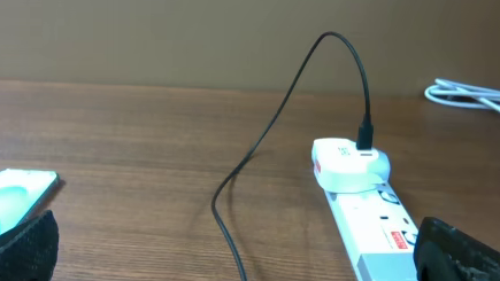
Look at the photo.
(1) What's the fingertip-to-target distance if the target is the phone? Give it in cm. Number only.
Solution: 35.4
